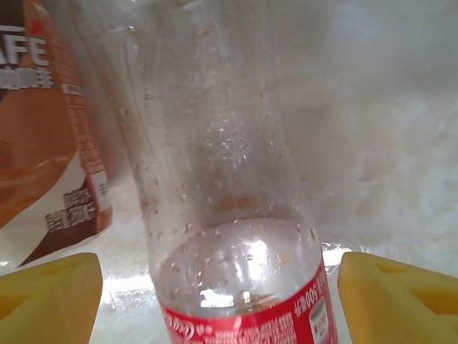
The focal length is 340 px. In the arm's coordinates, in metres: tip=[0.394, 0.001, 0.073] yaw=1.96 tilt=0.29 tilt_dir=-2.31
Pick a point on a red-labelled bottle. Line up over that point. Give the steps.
Red-labelled bottle: pixel (226, 173)
Going straight down, the gripper lands at: (236, 195)
Offset right in the picture ≈ -0.004 m
Offset up in the picture ≈ 0.010 m
Picture right, in the arm's axes = (cos(yaw), sin(yaw)) = (cos(1.96), sin(1.96)) = (-0.379, 0.925)
Picture up, in the arm's axes = (-sin(yaw), cos(yaw)) = (-0.925, -0.379)
Move = offset right · picture right + offset up · picture up = -0.004 · (-0.379, 0.925) + 0.010 · (-0.925, -0.379) = (-0.008, -0.007) m
Goal = tip + move = (0.394, 0.001) + (-0.008, -0.007) = (0.386, -0.006) m
Distance to move = √((-0.008)² + (-0.007)²) = 0.011 m
Lined up to begin with (within 0.02 m)? 0.011 < 0.02, so yes
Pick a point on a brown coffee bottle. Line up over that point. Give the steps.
Brown coffee bottle: pixel (4, 147)
Going straight down, the gripper lands at: (236, 195)
Offset right in the picture ≈ -0.066 m
Offset up in the picture ≈ 0.032 m
Picture right, in the arm's axes = (cos(yaw), sin(yaw)) = (cos(1.96), sin(1.96)) = (-0.379, 0.925)
Picture up, in the arm's axes = (-sin(yaw), cos(yaw)) = (-0.925, -0.379)
Move = offset right · picture right + offset up · picture up = -0.066 · (-0.379, 0.925) + 0.032 · (-0.925, -0.379) = (-0.005, -0.073) m
Goal = tip + move = (0.394, 0.001) + (-0.005, -0.073) = (0.389, -0.072) m
Distance to move = √((-0.005)² + (-0.073)²) = 0.073 m
Lined up to begin with (within 0.02 m)? 0.073 ≥ 0.02, so no
